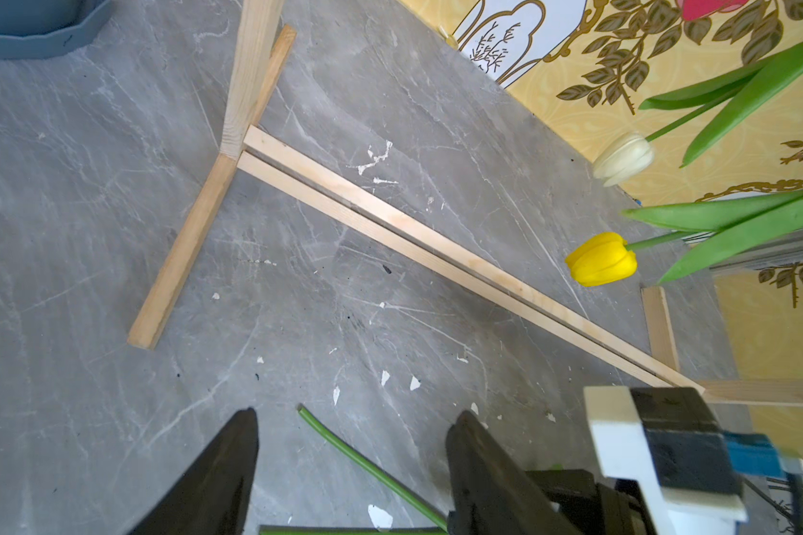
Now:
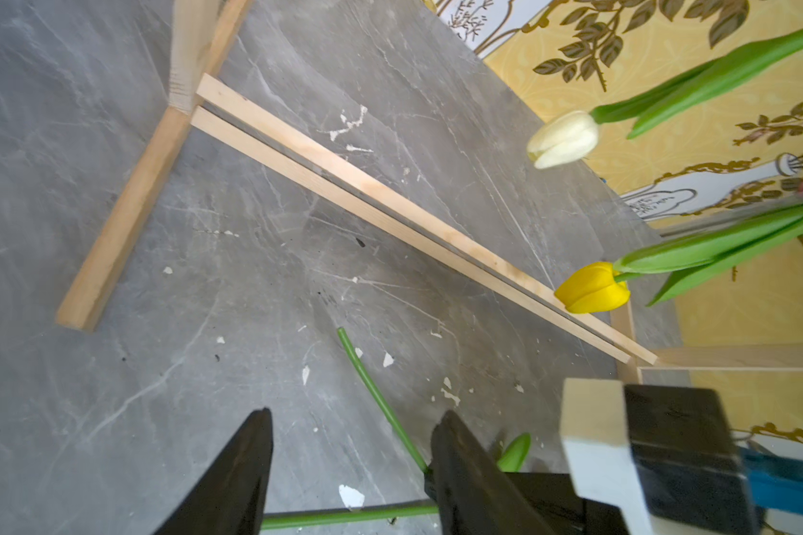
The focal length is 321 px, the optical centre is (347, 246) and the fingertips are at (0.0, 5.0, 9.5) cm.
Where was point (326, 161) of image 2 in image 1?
[355, 197]
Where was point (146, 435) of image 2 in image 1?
[196, 444]
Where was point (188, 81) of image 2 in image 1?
[237, 133]
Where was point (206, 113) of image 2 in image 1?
[250, 157]
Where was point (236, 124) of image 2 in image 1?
[275, 165]
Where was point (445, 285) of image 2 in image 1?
[471, 311]
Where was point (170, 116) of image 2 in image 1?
[220, 162]
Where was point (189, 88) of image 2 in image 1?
[238, 139]
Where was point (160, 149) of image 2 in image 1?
[212, 190]
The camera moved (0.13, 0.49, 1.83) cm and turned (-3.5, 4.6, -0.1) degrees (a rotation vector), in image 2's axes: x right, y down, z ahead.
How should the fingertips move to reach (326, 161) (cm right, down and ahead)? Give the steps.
In image 1: (355, 197)
Lens distortion: small, but non-square pixels can throw off triangulation
Estimated depth ≈ 21.7 cm
Right of the camera ≈ -1.4 cm
Down from the camera ≈ -5.4 cm
From the fingertips = (right, down, depth) − fingertips = (-1.4, -5.4, 21.7) − (0.0, 5.0, 9.5) = (-1.4, -10.4, 12.2) cm
Between the fingers? no
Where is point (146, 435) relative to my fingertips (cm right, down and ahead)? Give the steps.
In image 1: (196, 444)
Lens distortion: small
Without the rotation = (196, 444) rotated by (3.5, -4.6, 0.1) degrees = (169, 425)
Disparity in x = 169 − 146 = 23 px
Pixels from centre = 169 − 347 = -178 px
Depth = (focal length × move right − pixels from centre × move ahead) / disparity = (321 × 0.13 − (-178) × 1.83) / 23 = (41.73 − (-325.74)) / 23 = 367.47 / 23 = 16.0 cm
Right of the camera ≈ -10.0 cm
Down from the camera ≈ 8.8 cm
From the fingertips = (right, down, depth) − fingertips = (-10.0, 8.8, 16.0) − (0.0, 5.0, 9.5) = (-10.0, 3.8, 6.5) cm
Between the fingers? no
